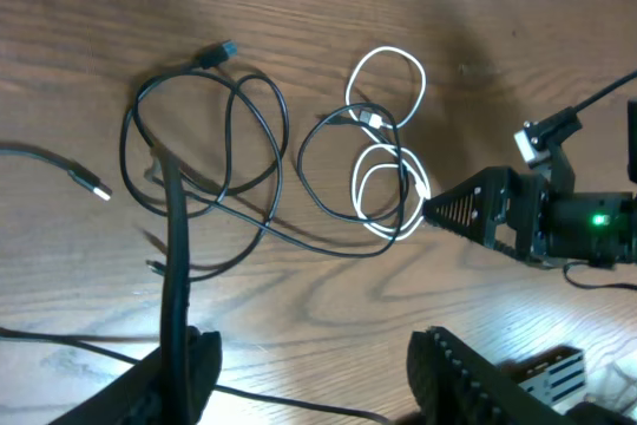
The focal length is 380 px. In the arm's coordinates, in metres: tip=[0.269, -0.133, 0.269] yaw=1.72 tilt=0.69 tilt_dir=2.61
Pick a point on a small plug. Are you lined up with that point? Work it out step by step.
Small plug: at (89, 181)
Going straight down, the gripper lands at: (169, 265)
Offset right in the picture ~ -0.065 m
Offset up in the picture ~ 0.069 m
Picture right, in the arm's axes = (cos(yaw), sin(yaw)) = (cos(1.72), sin(1.72)) = (-0.149, 0.989)
Picture up, in the arm's axes = (-sin(yaw), cos(yaw)) = (-0.989, -0.149)
Move = offset right * picture right + offset up * picture up = -0.065 * (-0.149, 0.989) + 0.069 * (-0.989, -0.149) = (-0.059, -0.075) m
New position = tip + move = (0.269, -0.133) + (-0.059, -0.075) = (0.210, -0.208) m
Length of the move = sqrt((-0.059)**2 + (-0.075)**2) = 0.095 m
Lined up (within 0.02 m)? 0.095 >= 0.02, so no
